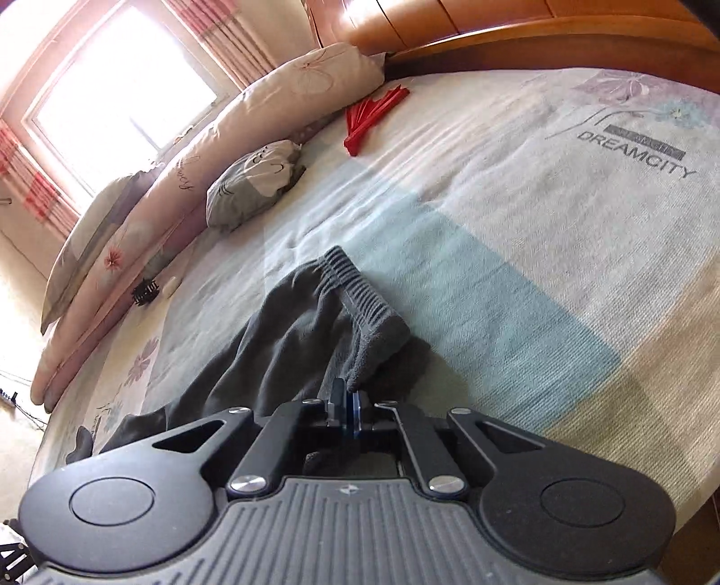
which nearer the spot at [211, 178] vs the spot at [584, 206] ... The spot at [584, 206]
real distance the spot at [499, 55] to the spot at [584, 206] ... 46 centimetres
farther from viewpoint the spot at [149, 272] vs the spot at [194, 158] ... The spot at [149, 272]
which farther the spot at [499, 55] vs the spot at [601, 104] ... The spot at [499, 55]
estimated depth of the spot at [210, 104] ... 203 centimetres
